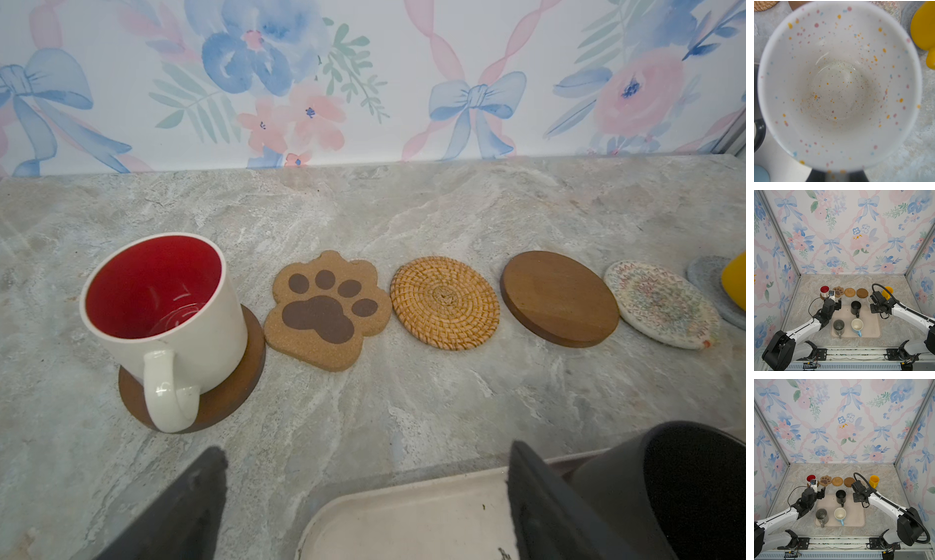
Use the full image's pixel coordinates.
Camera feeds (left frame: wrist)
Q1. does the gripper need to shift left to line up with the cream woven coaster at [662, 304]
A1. no

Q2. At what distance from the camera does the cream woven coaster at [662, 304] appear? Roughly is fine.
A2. 338 mm

